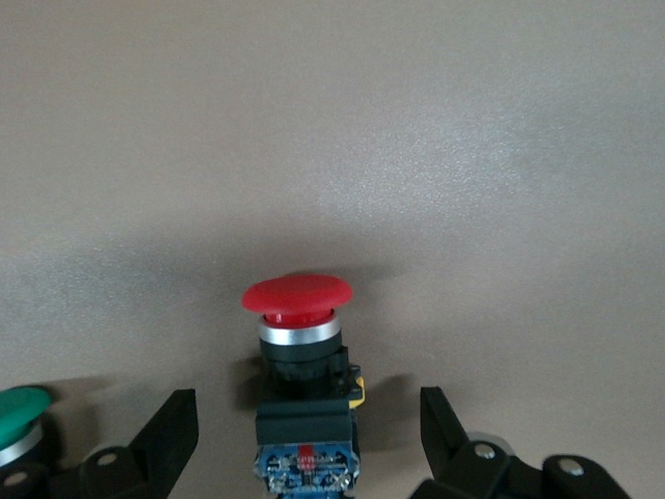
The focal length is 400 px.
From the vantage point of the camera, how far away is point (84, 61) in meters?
0.162

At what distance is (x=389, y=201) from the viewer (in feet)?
0.539

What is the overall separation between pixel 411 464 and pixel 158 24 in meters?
0.211

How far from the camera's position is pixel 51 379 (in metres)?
0.172

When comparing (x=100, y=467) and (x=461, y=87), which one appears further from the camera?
(x=461, y=87)

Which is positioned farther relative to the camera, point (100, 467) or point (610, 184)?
point (610, 184)

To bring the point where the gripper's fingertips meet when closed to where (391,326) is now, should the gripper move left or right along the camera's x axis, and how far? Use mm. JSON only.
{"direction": "right", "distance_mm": 34}

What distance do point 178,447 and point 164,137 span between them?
117mm

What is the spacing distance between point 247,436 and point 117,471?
0.257 ft

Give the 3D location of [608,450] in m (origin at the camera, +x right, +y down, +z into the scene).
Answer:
(0.117, 0.085, 0.171)

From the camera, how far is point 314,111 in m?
0.162

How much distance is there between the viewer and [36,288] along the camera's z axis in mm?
169

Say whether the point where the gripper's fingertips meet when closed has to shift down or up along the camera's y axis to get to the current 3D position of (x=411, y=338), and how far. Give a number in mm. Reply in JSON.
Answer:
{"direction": "up", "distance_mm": 23}

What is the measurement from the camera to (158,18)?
0.160 meters

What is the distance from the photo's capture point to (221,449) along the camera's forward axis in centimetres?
17.3

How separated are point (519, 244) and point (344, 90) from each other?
0.095 m

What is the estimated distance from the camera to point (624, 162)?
6.37 inches

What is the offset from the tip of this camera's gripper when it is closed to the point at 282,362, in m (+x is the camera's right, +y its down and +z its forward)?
(-0.008, -0.021, -0.022)

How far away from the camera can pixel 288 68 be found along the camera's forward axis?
161mm

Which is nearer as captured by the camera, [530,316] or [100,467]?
[100,467]

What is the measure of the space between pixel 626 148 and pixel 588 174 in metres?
0.018

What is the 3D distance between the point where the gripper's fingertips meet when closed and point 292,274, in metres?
0.050

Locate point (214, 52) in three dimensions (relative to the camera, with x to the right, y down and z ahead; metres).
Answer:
(-0.049, -0.080, 0.161)

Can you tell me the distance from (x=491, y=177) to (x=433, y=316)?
62mm

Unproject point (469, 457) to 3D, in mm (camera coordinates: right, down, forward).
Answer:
(35, 54, 103)
